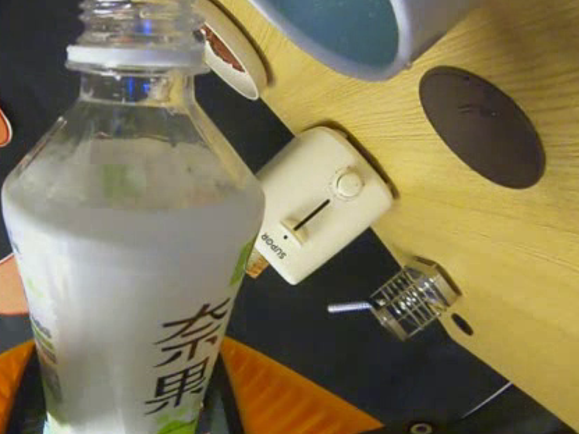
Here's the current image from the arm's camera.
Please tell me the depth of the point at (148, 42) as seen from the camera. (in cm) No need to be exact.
8 centimetres

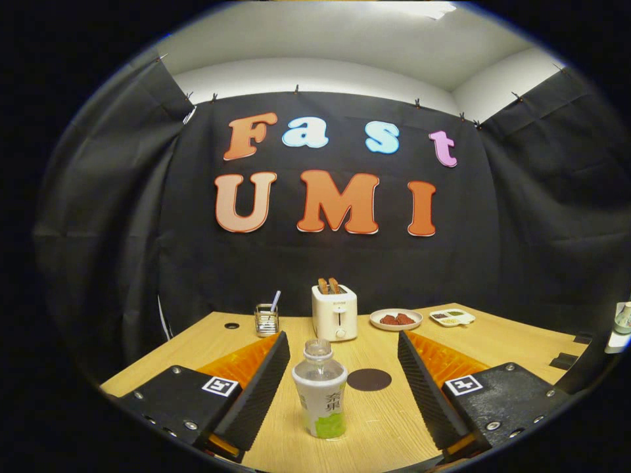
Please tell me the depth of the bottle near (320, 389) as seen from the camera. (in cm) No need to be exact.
17 centimetres

